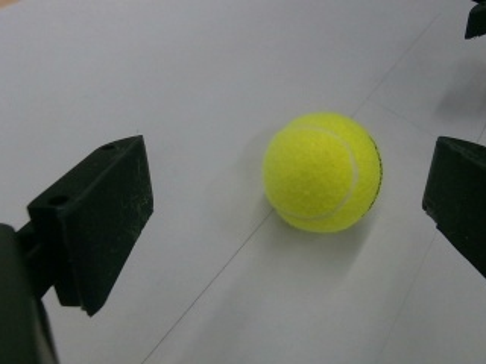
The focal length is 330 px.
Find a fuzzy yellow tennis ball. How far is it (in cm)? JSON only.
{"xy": [322, 161], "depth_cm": 15.5}
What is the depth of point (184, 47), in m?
0.28
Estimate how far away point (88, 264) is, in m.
0.07
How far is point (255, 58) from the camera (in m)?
0.28
